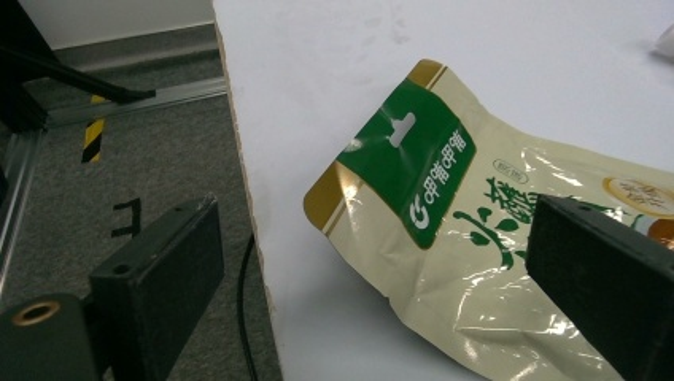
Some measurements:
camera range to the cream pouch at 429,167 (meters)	0.149
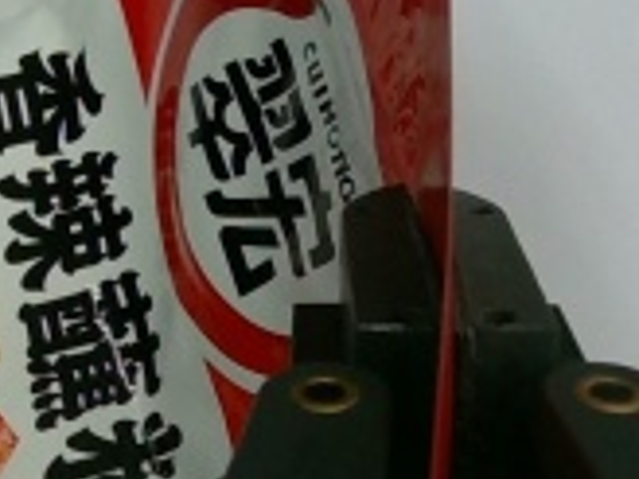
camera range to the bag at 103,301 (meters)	0.169
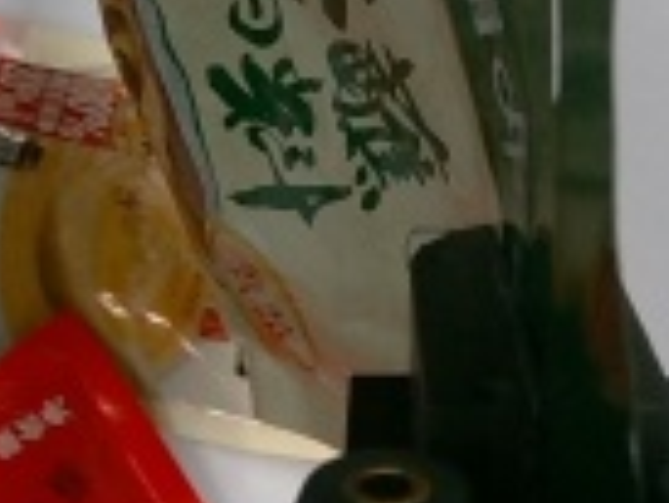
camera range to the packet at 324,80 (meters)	0.110
